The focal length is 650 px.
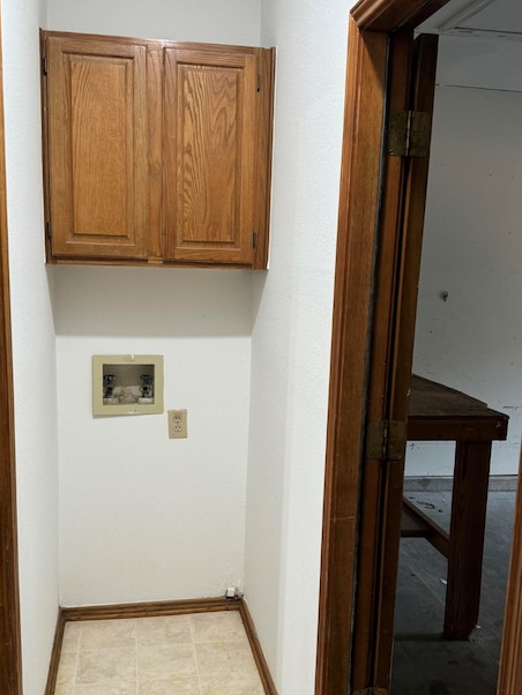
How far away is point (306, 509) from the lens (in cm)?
193

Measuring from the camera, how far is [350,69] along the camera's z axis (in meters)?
1.58

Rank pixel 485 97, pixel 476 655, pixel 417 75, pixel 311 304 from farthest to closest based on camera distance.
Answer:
pixel 485 97
pixel 476 655
pixel 311 304
pixel 417 75

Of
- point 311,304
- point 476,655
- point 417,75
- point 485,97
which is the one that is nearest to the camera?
point 417,75

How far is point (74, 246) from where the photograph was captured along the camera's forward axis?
2411mm

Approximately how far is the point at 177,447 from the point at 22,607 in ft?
3.75

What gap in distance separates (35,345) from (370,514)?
1.15m

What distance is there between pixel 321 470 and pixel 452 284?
320cm

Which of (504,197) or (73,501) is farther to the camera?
(504,197)

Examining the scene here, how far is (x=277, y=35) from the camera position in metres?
2.38

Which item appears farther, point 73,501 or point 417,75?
point 73,501

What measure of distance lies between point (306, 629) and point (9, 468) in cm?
99

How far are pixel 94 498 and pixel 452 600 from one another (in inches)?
62.1

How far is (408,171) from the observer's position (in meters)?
1.62

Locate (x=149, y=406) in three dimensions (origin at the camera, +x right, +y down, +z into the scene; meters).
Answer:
(-0.48, 0.26, 2.78)

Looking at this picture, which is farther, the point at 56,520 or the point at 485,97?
the point at 485,97

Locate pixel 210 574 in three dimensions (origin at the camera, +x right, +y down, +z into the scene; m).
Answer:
(-0.23, 1.04, 2.93)

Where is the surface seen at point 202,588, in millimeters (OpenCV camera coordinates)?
(-267, 1102, 2930)

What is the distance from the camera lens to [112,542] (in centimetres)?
281

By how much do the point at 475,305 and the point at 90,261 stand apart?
3126 mm

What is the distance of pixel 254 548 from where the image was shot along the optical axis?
271cm

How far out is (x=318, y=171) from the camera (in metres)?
1.86

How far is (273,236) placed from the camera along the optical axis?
2443 mm
